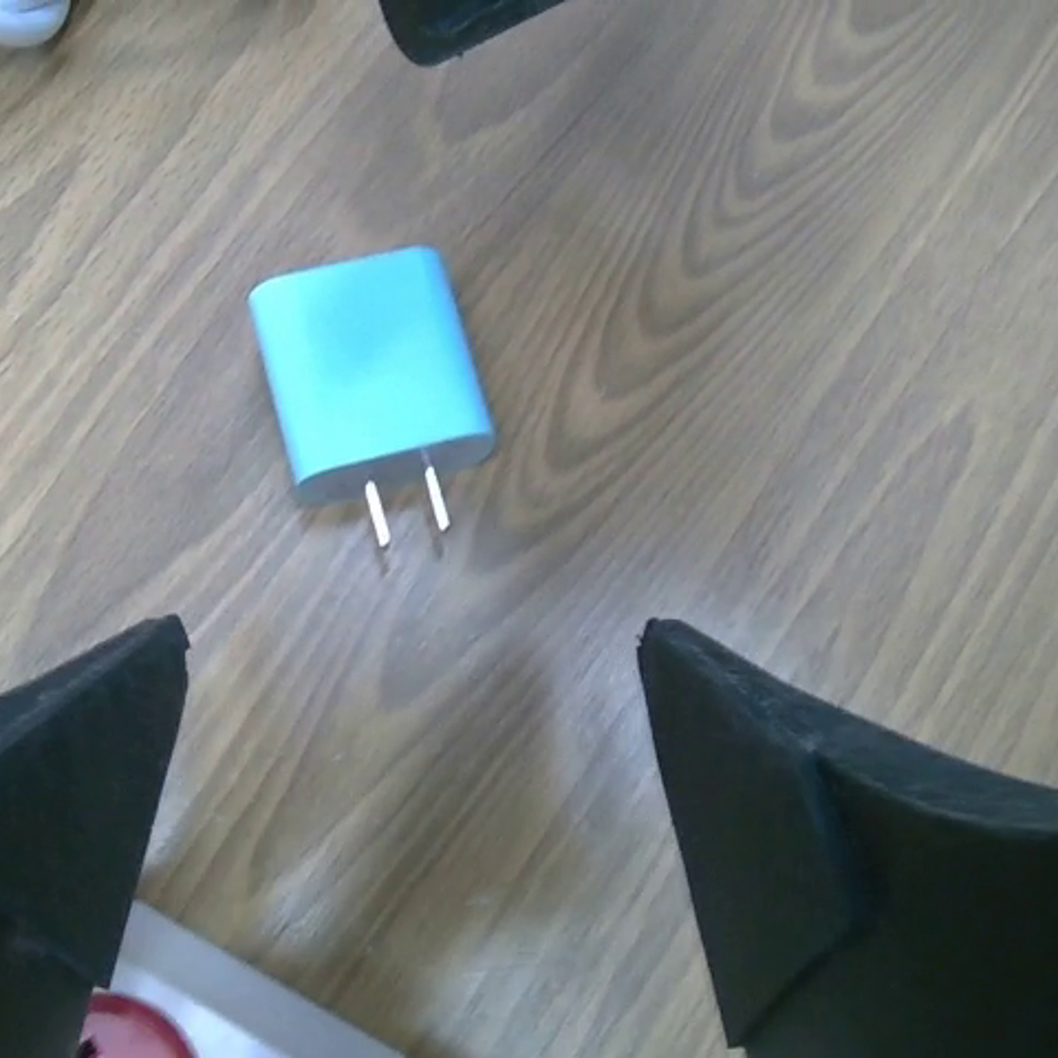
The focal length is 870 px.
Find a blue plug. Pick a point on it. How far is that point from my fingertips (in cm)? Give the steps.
Where the fingertips would meet: pixel (413, 635), depth ~ 14.9 cm
Blue plug: pixel (375, 384), depth ~ 17.1 cm
Forward = object depth - fingertip depth = 17.1 - 14.9 = 2.2 cm
Right of the fingertips ~ -0.8 cm
Down from the fingertips ~ -4.7 cm
Distance = sqrt(forward**2 + right**2 + down**2) = sqrt(2.2**2 + (-0.8)**2 + (-4.7)**2) = 5.3 cm
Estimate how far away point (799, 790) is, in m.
0.087
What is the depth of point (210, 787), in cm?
17.8
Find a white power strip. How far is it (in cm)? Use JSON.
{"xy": [232, 1012], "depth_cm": 14.8}
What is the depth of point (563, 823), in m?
0.182
